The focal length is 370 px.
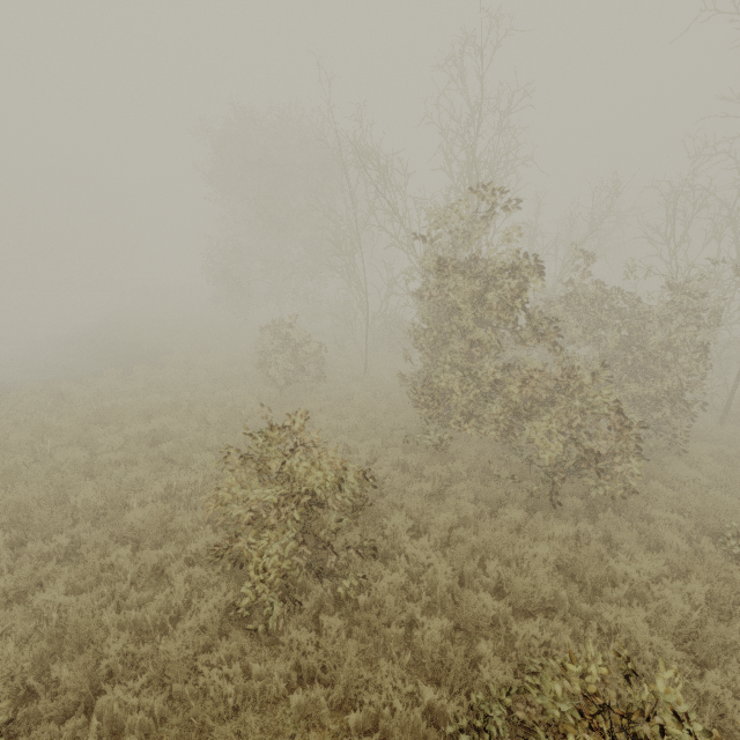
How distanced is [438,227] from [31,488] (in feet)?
31.0

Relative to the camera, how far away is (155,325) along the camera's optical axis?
25688 mm

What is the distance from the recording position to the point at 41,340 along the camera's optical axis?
2119 centimetres

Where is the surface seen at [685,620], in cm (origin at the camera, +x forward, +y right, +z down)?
(544, 463, 368)

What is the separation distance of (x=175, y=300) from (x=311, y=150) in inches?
1138

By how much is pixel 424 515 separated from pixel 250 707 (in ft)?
14.5

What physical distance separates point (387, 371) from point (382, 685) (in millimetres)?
14843

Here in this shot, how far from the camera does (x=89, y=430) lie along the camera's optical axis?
1006 centimetres

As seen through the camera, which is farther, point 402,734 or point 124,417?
point 124,417

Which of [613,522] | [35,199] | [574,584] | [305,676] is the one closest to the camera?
[305,676]

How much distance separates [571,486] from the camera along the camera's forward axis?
8602mm

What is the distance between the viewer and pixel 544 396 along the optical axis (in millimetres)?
7691

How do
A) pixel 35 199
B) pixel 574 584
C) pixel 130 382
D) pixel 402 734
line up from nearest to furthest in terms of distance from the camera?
1. pixel 402 734
2. pixel 574 584
3. pixel 130 382
4. pixel 35 199

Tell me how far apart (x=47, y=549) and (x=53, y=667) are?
2.41 m

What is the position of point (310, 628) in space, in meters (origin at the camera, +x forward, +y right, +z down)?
(4.61, -0.74, 3.22)

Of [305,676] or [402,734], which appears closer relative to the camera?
[402,734]

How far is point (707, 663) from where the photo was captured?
5059 mm

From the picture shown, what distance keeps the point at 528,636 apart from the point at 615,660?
128 centimetres

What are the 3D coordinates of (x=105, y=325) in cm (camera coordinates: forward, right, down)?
(2697, -1926, -324)

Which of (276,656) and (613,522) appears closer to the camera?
(276,656)

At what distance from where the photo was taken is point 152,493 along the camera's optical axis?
279 inches
